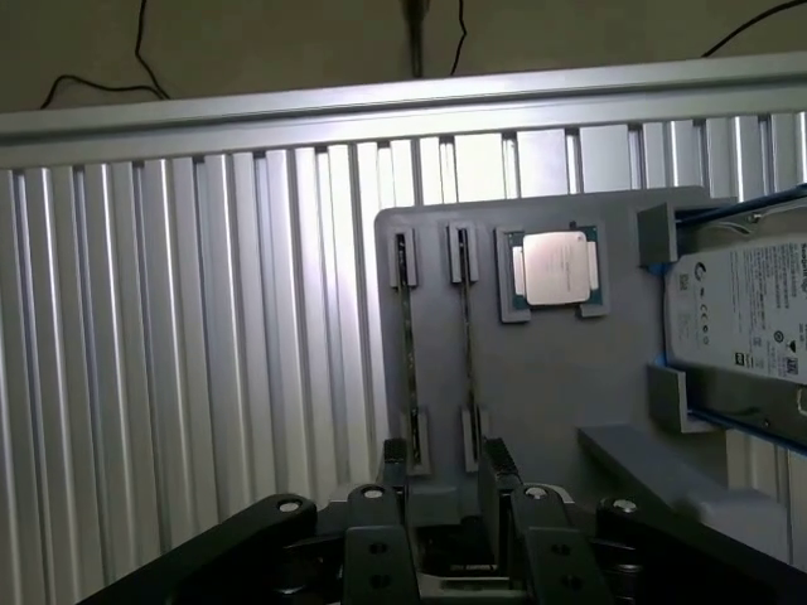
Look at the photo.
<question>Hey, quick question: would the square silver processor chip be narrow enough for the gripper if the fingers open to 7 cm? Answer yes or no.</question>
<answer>yes</answer>
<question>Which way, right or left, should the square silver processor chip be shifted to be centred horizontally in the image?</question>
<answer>left</answer>
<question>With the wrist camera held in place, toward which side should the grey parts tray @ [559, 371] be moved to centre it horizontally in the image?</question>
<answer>left</answer>
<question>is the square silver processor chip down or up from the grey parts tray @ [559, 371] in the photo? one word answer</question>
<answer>up</answer>
